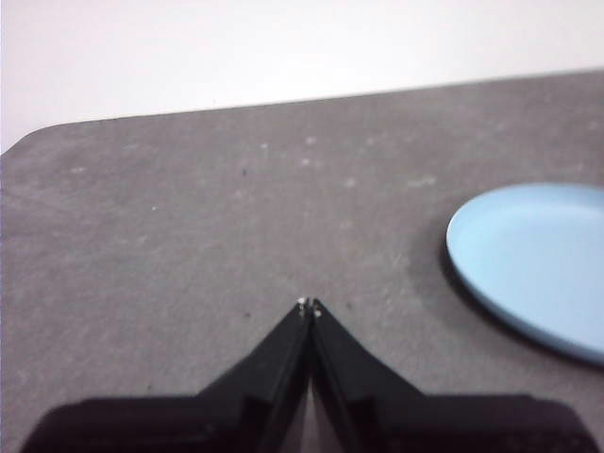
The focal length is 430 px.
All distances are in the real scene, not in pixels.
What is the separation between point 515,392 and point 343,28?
0.65 m

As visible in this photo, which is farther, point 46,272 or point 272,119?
point 272,119

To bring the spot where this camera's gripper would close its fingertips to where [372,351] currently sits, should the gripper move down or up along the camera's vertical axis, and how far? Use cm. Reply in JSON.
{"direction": "down", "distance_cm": 5.3}

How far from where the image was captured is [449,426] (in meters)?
0.05

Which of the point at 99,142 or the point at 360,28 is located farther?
the point at 360,28

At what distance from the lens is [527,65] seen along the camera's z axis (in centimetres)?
80.8

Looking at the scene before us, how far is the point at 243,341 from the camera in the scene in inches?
11.36

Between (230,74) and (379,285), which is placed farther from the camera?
(230,74)

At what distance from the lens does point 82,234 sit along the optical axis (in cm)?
41.8

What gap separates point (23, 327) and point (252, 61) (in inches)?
21.93

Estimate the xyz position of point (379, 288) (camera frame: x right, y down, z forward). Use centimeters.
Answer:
(5.4, 4.7, 32.5)

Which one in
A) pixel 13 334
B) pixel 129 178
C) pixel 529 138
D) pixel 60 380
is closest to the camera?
pixel 60 380

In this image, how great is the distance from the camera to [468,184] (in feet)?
1.51

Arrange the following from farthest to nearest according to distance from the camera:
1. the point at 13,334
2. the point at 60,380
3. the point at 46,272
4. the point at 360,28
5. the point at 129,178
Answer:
the point at 360,28, the point at 129,178, the point at 46,272, the point at 13,334, the point at 60,380

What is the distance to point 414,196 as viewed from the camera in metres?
0.44

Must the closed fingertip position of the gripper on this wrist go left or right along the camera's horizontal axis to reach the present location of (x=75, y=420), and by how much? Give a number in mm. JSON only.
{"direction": "left", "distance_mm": 29}

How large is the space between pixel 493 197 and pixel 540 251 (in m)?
0.07

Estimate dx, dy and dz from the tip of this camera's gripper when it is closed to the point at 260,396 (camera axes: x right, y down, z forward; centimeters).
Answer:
(-0.9, 0.4, -5.5)

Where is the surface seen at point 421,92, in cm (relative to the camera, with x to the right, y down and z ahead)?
(19.9, -24.0, 76.4)

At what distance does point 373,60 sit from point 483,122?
24.2cm

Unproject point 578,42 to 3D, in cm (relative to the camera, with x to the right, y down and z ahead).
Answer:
(50.1, -34.4, 79.9)

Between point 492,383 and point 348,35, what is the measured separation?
2.091 feet

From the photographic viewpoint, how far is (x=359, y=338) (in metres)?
0.28

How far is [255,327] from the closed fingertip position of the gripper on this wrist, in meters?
0.17

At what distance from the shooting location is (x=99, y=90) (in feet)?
2.35

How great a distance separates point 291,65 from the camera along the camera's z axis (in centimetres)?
74.2

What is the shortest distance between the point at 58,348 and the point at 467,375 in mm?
267
